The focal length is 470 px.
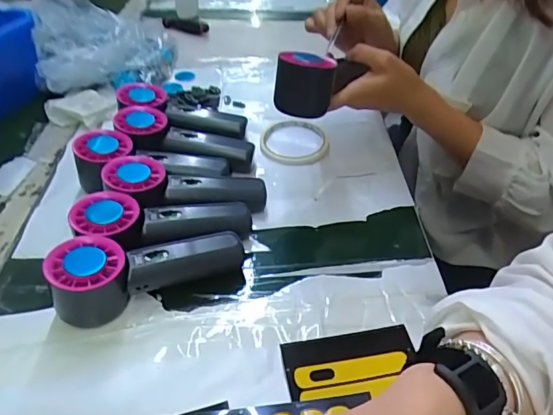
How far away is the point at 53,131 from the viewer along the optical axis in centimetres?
61.5

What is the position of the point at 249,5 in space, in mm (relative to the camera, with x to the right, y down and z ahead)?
(-57, -430, 1006)

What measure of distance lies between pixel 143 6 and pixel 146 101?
1.690ft

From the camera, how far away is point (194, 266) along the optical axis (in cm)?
42.4

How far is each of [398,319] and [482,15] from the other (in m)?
0.36

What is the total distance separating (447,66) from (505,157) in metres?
0.12

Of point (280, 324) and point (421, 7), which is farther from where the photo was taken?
point (421, 7)

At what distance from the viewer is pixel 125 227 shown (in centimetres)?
40.8

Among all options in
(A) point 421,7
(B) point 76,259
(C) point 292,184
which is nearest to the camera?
(B) point 76,259

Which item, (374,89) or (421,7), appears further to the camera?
(421,7)

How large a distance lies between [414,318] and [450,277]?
0.929 feet

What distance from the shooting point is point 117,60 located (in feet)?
2.26

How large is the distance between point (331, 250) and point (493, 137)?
22.0 centimetres

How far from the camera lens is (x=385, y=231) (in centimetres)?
51.9

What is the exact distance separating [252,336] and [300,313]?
4.6 centimetres

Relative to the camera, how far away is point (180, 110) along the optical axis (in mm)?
582

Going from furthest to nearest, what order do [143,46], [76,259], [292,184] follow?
[143,46] → [292,184] → [76,259]

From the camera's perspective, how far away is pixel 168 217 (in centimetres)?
44.0

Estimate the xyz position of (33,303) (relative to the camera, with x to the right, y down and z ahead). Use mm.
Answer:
(-206, 82, 415)

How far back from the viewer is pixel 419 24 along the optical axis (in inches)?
24.19

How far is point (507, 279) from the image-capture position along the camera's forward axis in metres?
0.33

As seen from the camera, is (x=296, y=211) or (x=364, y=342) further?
(x=296, y=211)

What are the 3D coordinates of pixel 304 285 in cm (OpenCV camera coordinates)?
(2.5, 7.0, 42.2)
